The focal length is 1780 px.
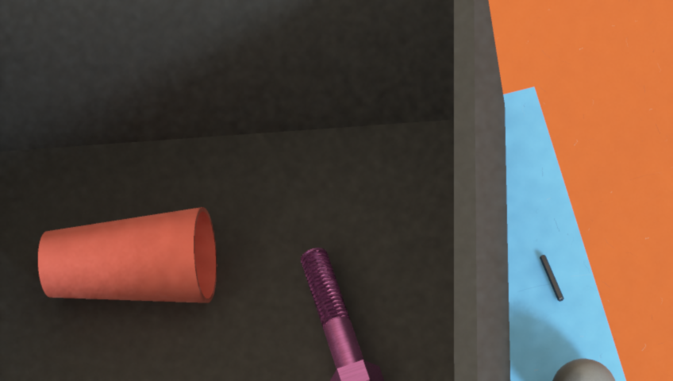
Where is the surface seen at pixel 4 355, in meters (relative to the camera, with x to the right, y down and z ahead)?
(-0.236, 0.117, 1.260)

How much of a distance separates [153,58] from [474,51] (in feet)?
0.942

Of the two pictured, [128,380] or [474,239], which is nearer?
[474,239]

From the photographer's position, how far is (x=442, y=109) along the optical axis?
129.5 centimetres

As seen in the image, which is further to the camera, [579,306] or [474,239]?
[579,306]

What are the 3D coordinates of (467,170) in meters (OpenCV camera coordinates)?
(0.075, -0.012, 1.017)

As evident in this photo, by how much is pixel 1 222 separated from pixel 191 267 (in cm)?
19.5

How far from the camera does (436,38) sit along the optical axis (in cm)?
122.6

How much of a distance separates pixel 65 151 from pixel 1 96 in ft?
0.245

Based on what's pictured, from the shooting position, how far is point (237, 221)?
1289mm

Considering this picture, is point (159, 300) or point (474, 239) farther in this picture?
point (159, 300)

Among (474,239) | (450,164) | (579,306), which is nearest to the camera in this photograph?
(474,239)

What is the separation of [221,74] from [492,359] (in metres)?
0.335

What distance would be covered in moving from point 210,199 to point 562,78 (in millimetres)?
893

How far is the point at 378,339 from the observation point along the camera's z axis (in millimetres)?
1216

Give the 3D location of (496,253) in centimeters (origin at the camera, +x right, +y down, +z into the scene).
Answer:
(10.2, 4.0, 113.3)

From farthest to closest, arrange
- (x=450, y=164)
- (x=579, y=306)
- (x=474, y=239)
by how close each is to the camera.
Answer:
(x=450, y=164) → (x=579, y=306) → (x=474, y=239)

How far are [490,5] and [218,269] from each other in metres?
1.000

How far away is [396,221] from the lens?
126.6cm

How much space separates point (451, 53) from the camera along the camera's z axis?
1.240 meters

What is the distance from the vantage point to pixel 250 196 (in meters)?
1.299

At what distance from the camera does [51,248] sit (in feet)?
4.046

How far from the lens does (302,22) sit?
3.992 feet
